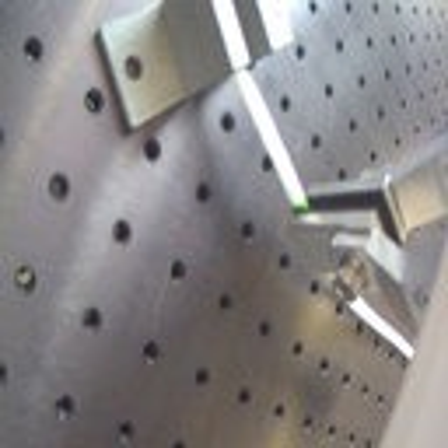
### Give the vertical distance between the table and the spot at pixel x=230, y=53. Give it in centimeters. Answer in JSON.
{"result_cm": 2.9}

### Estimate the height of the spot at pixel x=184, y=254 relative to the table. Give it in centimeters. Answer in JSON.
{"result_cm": 0.0}

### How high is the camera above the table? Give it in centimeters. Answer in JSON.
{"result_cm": 12.0}

